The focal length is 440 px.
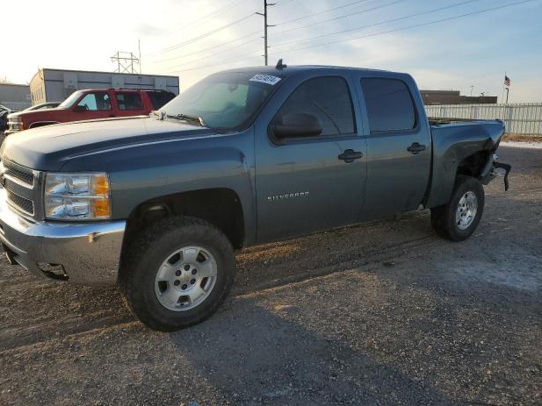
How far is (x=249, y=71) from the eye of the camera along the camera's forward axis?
4251 millimetres

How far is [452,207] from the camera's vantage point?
5.25m

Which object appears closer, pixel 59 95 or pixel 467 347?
pixel 467 347

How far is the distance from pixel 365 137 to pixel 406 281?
1423mm

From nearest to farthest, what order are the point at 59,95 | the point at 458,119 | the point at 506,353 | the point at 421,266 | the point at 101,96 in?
the point at 506,353 < the point at 421,266 < the point at 458,119 < the point at 101,96 < the point at 59,95

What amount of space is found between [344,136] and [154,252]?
2.02 meters

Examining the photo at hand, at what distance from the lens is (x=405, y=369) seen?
2.84 m

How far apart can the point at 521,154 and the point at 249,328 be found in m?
14.8

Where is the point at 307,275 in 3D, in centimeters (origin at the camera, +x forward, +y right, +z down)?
(433, 36, 71)

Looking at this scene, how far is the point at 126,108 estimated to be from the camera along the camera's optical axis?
42.7 ft

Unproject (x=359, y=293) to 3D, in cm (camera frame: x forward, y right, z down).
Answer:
(395, 79, 80)

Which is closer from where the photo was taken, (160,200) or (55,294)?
(160,200)

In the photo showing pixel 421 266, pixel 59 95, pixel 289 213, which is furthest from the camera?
pixel 59 95

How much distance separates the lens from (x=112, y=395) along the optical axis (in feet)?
8.36

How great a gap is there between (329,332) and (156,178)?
5.47 ft

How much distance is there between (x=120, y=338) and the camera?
3.13 metres

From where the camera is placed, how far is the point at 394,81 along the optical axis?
4695mm

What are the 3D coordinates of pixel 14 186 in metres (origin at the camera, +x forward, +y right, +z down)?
(3.16, -1.83, -0.12)

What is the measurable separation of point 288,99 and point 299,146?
0.42 m

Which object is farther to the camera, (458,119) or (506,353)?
(458,119)

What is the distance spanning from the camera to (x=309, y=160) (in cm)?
373

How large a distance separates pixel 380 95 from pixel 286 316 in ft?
7.95

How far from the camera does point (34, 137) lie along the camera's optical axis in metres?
3.36
